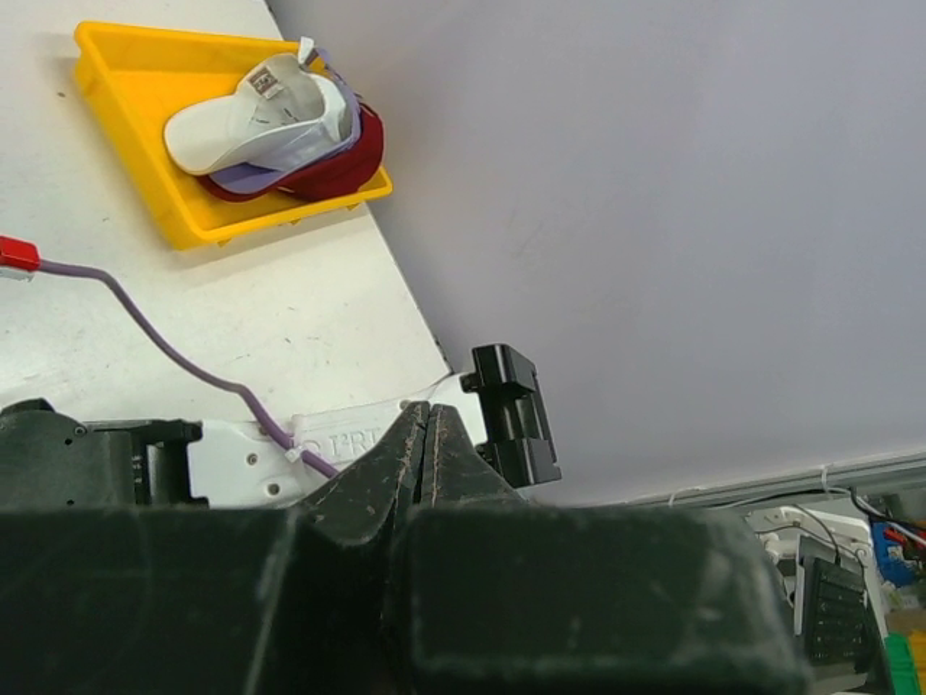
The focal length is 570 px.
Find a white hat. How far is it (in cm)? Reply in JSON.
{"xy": [284, 112], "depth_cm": 78.6}
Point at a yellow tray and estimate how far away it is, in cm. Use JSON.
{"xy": [136, 73], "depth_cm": 66.3}
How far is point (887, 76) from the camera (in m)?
0.600
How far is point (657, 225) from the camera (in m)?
0.764
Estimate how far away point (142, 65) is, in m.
0.660
